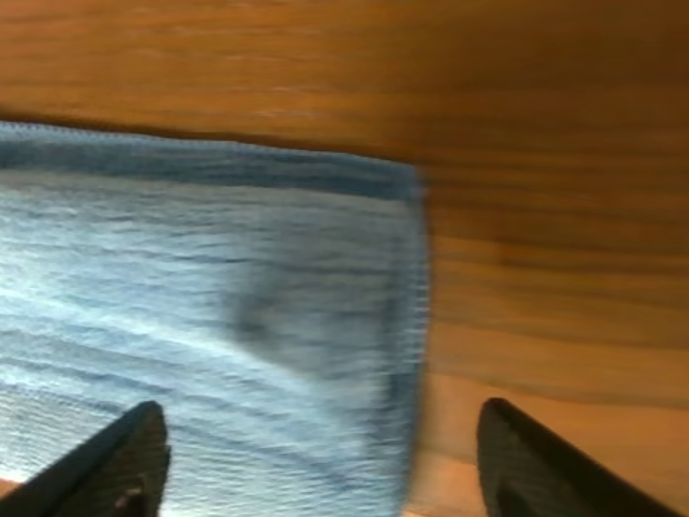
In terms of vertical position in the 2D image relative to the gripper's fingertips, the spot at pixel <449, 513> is further down.
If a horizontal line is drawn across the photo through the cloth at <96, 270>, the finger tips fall below it.
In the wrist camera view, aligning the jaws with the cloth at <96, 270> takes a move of 2.6 in to the left and 0.4 in up.
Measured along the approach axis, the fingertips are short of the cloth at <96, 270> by 2.2 in.
